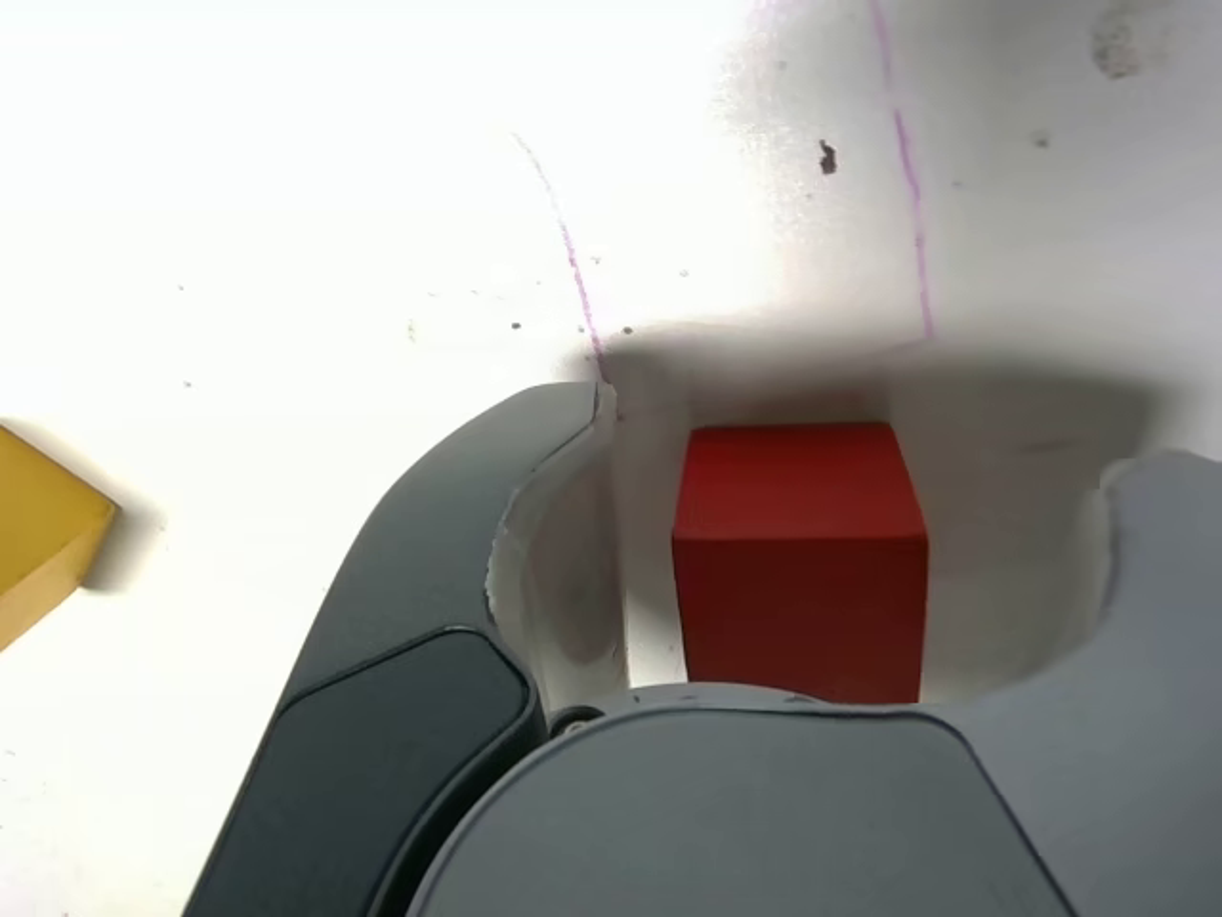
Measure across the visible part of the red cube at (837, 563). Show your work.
Physical size: about 4.0 cm
Opposite edges: (674, 563), (927, 563)
Size in pixels = 927 - 674 = 253 px
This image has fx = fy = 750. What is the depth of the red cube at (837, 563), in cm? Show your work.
Distance = focal length * physical size / size in pixels = 750 * 4.0 / 253 = 11.9 cm
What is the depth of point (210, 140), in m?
0.14
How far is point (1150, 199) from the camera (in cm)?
12.2
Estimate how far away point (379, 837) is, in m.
0.06
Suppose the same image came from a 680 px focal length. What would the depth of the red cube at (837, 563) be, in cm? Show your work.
Distance = focal length * physical size / size in pixels = 680 * 4.0 / 253 = 10.8 cm
